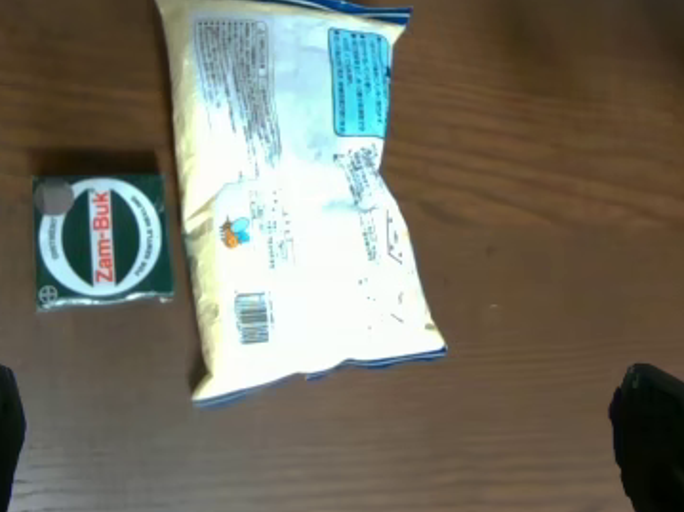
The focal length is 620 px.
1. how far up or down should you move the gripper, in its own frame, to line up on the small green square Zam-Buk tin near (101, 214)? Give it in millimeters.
Move 71 millimeters down.
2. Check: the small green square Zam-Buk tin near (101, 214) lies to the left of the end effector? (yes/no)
yes
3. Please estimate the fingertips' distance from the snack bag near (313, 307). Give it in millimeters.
roughly 212 millimeters
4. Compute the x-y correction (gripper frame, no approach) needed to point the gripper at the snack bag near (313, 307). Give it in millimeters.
Shift 1 millimeter right and 117 millimeters down.
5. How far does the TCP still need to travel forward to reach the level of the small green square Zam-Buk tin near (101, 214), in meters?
Estimated 0.188 meters.
